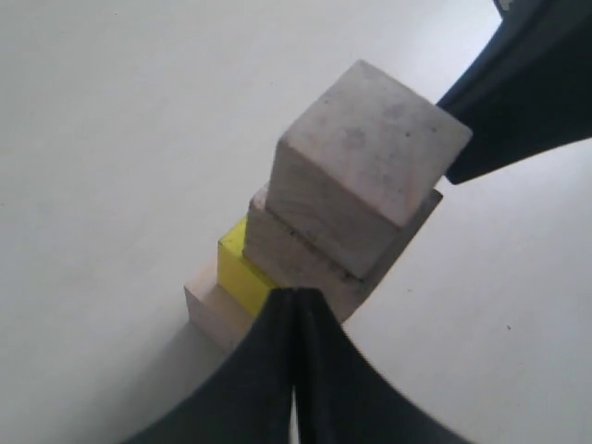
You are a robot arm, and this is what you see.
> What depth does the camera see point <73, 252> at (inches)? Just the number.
12.6
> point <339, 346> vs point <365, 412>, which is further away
point <339, 346>
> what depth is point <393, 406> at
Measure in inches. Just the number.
2.7
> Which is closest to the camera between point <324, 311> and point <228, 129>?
point <324, 311>
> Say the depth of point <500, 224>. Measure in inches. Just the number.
15.3
